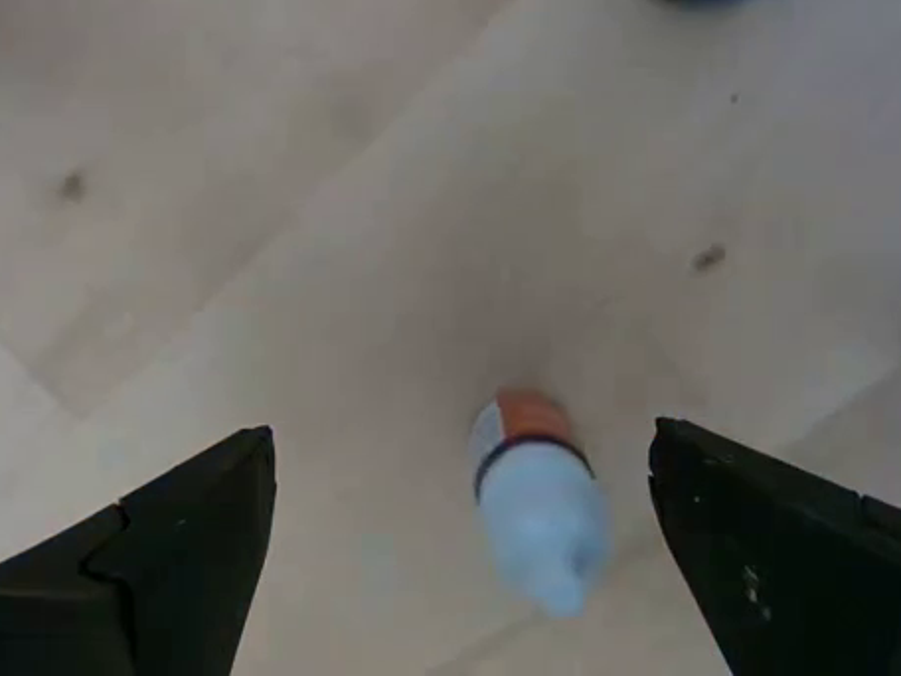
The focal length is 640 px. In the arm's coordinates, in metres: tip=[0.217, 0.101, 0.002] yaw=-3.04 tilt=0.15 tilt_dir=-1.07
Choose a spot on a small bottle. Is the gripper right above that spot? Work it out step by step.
Small bottle: at (540, 497)
Where the gripper would land: (456, 412)
Gap right in the picture ≈ 0.011 m
Gap up in the picture ≈ 0.000 m
Picture right, in the arm's axes = (cos(yaw), sin(yaw)) = (cos(-3.04), sin(-3.04)) = (-0.995, -0.101)
Picture up, in the arm's axes = (-sin(yaw), cos(yaw)) = (0.101, -0.995)
Move = gap right × picture right + gap up × picture up = 0.011 × (-0.995, -0.101) + 0.000 × (0.101, -0.995) = (-0.011, -0.001) m
Target = tip + move = (0.217, 0.101) + (-0.011, -0.001) = (0.206, 0.100) m
Length of the move = √((-0.011)² + (-0.001)²) = 0.011 m
Lined up (within 0.02 m)? 0.011 < 0.02, so yes
